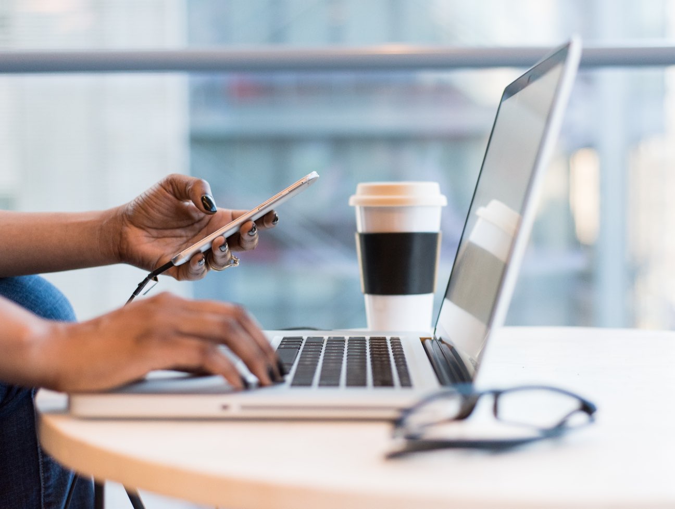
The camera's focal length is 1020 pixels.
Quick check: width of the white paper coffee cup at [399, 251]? 79 mm.
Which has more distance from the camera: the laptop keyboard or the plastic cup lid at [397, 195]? The plastic cup lid.
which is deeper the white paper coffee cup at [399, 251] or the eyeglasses The white paper coffee cup.
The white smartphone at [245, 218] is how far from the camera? 853 mm.
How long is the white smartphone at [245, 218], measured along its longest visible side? 142 mm.
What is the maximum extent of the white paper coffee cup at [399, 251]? 141 mm.
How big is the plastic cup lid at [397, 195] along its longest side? 87 mm.
